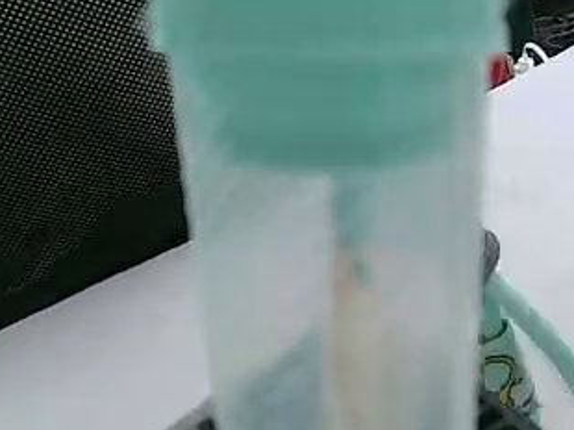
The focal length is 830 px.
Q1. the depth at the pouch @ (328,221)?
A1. The range from the camera to the pouch @ (328,221) is 72 millimetres.

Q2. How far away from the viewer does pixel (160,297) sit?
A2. The distance between the lens and pixel (160,297) is 493 millimetres.

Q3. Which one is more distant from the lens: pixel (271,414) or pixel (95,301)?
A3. In this photo, of pixel (271,414) and pixel (95,301), the more distant one is pixel (95,301).

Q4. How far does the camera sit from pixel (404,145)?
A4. The range from the camera to pixel (404,145) is 69 millimetres.

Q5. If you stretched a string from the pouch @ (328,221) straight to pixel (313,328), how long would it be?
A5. The estimated distance from pixel (313,328) to the pouch @ (328,221) is 11 millimetres.

